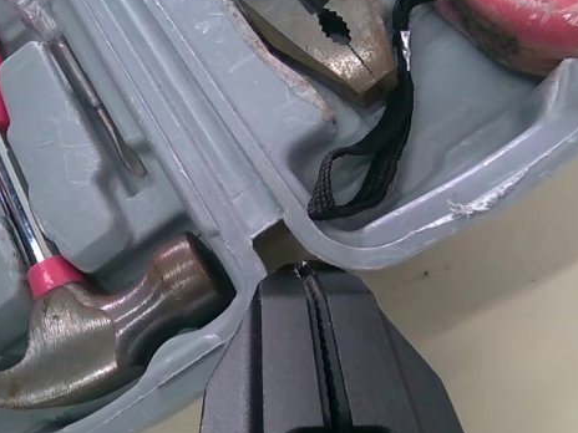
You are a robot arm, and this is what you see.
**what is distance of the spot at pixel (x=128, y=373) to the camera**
Around 100 mm.

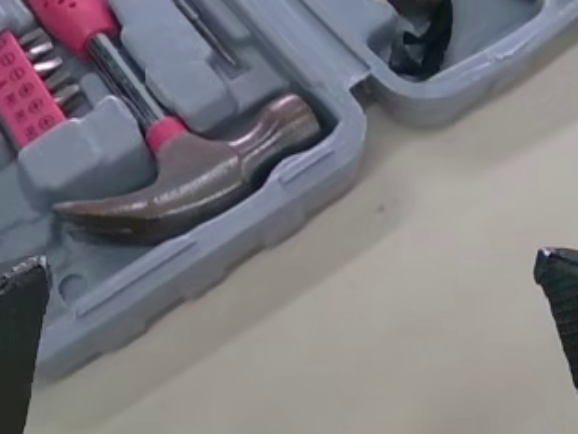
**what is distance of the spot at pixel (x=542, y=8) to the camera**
Around 206 mm.

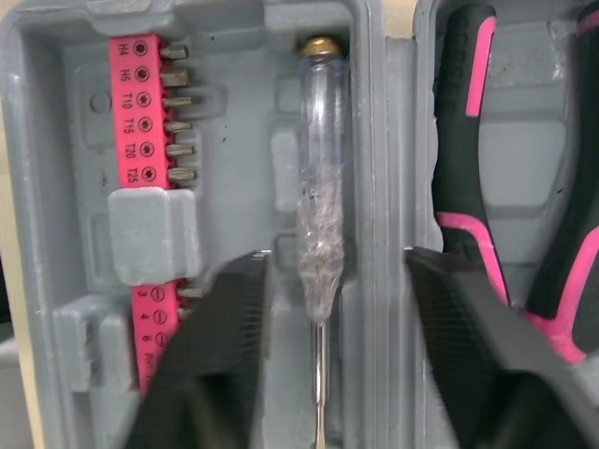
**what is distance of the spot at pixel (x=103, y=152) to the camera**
Around 129 mm.

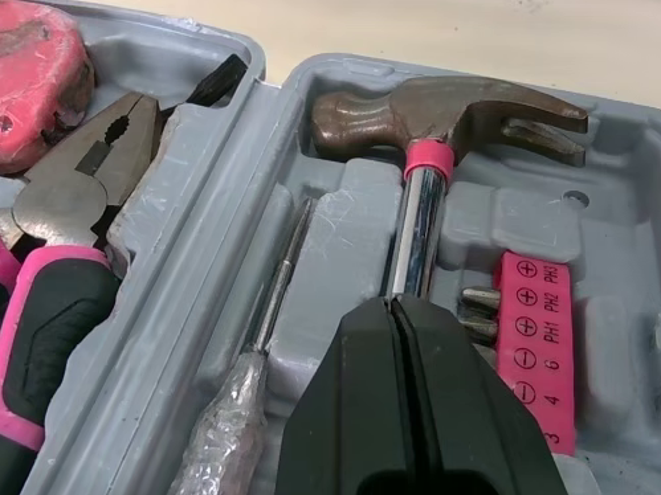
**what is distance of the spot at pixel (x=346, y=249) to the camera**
Around 125 mm.

